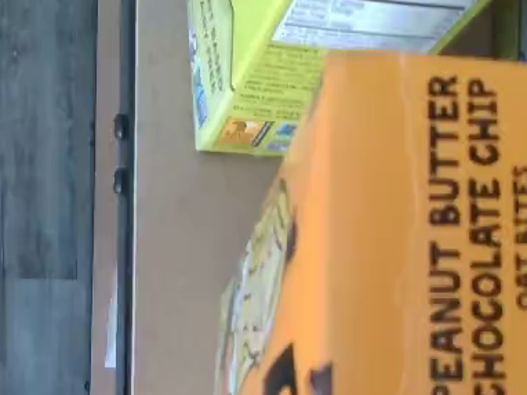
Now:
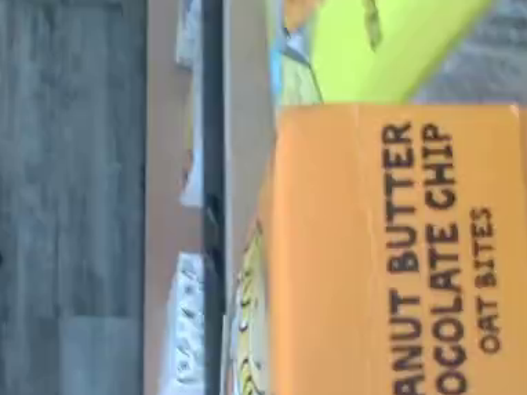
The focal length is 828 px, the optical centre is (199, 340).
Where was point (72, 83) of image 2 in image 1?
[20, 37]
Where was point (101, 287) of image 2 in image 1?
[48, 249]
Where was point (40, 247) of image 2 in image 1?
out of view
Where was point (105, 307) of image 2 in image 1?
[54, 269]
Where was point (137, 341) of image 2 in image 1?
[85, 305]
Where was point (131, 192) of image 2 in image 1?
[81, 151]
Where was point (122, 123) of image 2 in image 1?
[71, 79]
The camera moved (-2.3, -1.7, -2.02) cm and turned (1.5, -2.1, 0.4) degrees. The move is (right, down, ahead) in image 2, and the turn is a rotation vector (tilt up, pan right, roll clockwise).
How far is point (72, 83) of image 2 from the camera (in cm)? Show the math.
In image 1: (20, 37)
Lens distortion: small
With the camera's turn undone = (20, 37) rotated by (-1.5, 2.1, -0.4) degrees = (51, 65)
Parallax in x = 51 - 72 = -21 px
Pixels from centre = 51 - 199 = -148 px
Depth = (focal length * move right - pixels from centre * move ahead) / parallax = (828 * (-2.3) - (-148) * (-2.02)) / (-21) = (-1904.4 - 298.96) / (-21) = -2203.36 / (-21) = 104.9 cm
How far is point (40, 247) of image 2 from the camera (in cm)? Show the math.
In image 1: out of view, so can't triangulate
Depth ≈ 101.8 cm
